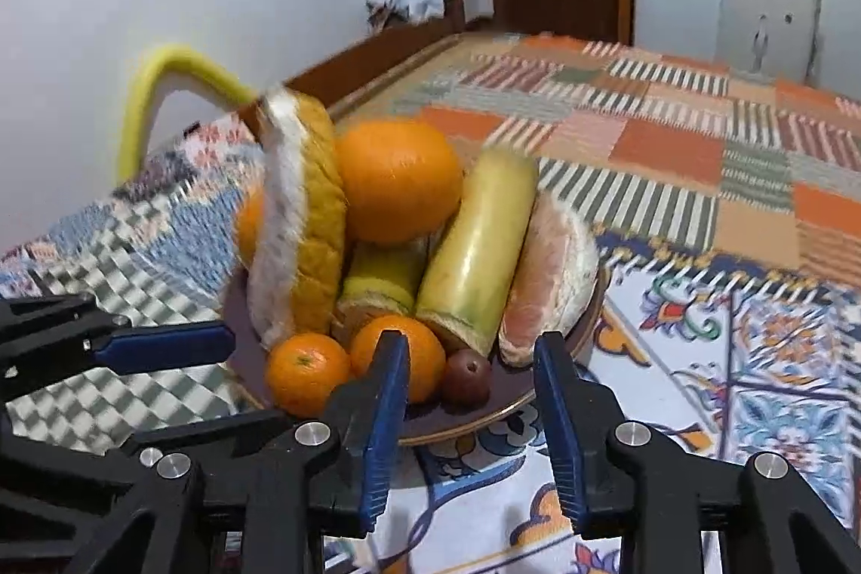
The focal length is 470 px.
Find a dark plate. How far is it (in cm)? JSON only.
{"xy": [481, 417], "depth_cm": 15.6}
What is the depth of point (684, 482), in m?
0.060
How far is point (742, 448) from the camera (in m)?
0.153
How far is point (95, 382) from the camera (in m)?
0.200
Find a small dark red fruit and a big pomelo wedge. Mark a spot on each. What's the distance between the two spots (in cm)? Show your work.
Small dark red fruit: at (467, 374), depth ≈ 16.6 cm
Big pomelo wedge: at (296, 223), depth ≈ 16.5 cm
Gap across the image ≈ 8.4 cm
Depth gap = 16.6 − 16.5 = 0.1 cm
Straight-line distance = √(gap across the image² + depth gap²) = √(8.4² + 0.1²) = 8.4 cm
